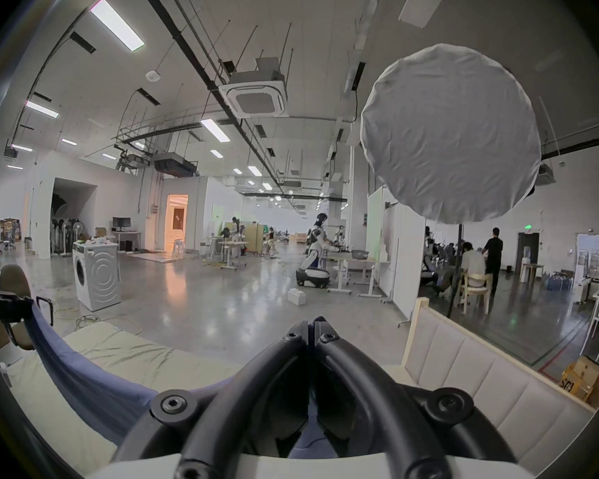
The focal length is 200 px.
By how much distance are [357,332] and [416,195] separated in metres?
1.86

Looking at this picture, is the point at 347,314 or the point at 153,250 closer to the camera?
the point at 347,314

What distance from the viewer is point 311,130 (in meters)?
6.44

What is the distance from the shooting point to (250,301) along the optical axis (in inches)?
119.83

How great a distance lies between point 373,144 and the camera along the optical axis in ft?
2.65

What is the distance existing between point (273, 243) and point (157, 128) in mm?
6582

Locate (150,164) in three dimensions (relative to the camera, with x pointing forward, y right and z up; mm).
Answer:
(5754, -5741, 2843)

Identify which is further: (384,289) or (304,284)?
(304,284)

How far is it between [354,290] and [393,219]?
1640 mm

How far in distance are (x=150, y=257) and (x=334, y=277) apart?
5.76 metres

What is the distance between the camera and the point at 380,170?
88.0cm

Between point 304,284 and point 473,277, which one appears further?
point 304,284

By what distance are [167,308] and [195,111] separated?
5.96 m

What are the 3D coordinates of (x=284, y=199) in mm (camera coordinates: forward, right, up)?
(7323, -591, 1525)

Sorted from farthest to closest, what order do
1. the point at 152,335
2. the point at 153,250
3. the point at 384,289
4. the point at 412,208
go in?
the point at 153,250
the point at 384,289
the point at 152,335
the point at 412,208

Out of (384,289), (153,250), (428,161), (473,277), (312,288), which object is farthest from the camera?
(153,250)

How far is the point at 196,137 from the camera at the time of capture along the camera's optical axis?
21.124 feet

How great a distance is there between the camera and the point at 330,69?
3.55m

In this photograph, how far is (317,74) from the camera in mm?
3830

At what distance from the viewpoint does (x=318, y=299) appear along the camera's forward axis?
3337 millimetres

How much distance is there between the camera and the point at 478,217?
2.164 ft

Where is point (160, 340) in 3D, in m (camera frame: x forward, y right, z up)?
(1.515, -1.435, -1.018)

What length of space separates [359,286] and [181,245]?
5767 millimetres
